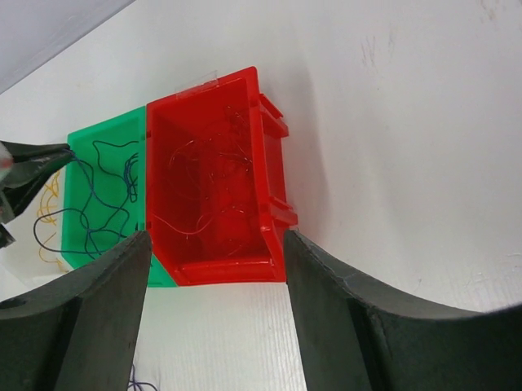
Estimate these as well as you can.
Checking alignment with the green tray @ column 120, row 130: does the arm go left or right?
A) left
B) right
A)
Is the red bin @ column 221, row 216 less than 9 cm from where the fingers end?
A) Yes
B) No
B)
If we only count the gripper's forward direction, how far is the green tray from the fingertips?
A) 21.5 cm
B) 45.7 cm
A)
